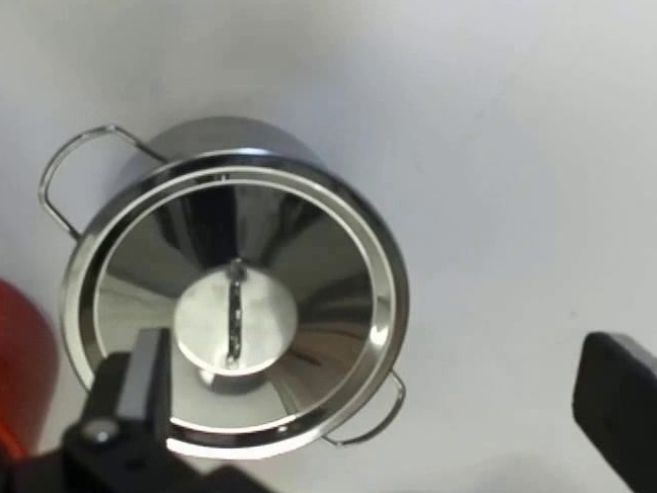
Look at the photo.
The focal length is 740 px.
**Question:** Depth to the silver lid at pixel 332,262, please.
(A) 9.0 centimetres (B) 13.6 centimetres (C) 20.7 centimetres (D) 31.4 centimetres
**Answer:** C

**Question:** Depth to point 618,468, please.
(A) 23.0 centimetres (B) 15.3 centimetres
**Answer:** B

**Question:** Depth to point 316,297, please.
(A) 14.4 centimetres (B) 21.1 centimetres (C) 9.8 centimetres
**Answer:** B

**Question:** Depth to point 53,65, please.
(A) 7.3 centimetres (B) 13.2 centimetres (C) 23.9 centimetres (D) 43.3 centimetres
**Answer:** C

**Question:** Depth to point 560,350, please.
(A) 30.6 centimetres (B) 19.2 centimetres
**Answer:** A

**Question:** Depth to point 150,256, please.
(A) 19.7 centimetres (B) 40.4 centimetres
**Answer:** A

